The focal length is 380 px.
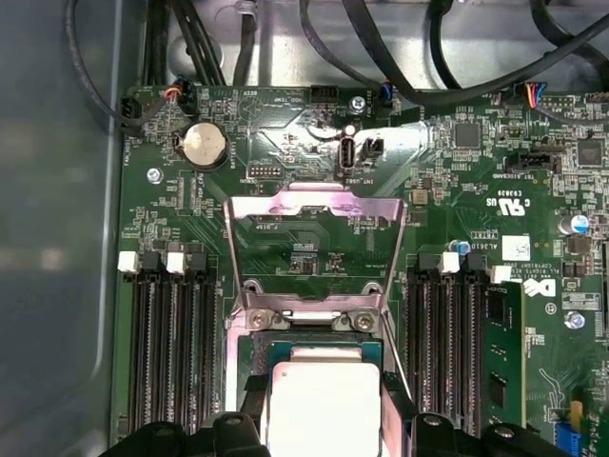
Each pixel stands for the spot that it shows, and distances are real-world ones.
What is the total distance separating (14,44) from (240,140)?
0.088 metres

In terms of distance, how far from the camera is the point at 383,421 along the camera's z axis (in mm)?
143

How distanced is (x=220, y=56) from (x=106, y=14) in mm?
55

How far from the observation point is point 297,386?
0.146 meters

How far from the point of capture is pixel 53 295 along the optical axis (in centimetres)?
13.5

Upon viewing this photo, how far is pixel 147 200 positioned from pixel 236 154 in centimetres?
4.7

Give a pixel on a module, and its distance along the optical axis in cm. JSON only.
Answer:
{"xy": [502, 363], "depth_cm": 15.0}

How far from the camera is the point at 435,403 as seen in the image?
0.167 meters

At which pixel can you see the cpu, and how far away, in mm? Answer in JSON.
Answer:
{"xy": [323, 410], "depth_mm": 145}

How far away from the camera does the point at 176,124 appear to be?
17.8cm

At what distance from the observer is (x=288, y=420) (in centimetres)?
14.6

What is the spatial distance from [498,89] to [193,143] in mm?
144

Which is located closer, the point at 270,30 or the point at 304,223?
the point at 304,223

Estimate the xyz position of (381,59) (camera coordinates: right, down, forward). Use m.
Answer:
(0.029, -0.064, 0.138)

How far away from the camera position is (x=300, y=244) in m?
0.174

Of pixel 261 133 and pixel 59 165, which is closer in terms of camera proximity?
pixel 59 165

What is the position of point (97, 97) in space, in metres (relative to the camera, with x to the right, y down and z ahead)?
(-0.081, -0.053, 0.148)

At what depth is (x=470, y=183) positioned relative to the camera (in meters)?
0.176

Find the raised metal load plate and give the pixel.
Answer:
(315, 209)

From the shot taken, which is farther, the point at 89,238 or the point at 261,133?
the point at 261,133
